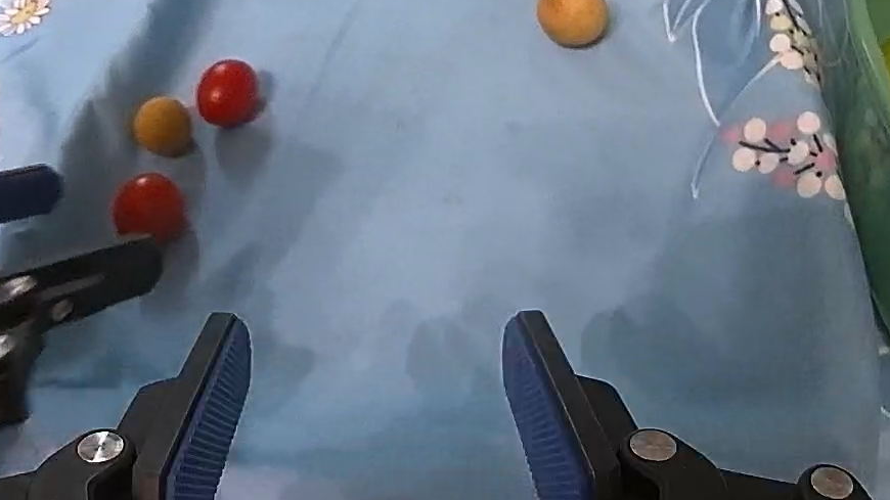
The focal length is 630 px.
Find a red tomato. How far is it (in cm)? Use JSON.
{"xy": [228, 92], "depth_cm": 25.5}
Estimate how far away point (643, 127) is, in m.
0.205
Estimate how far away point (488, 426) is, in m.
0.157
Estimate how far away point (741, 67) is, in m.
0.191
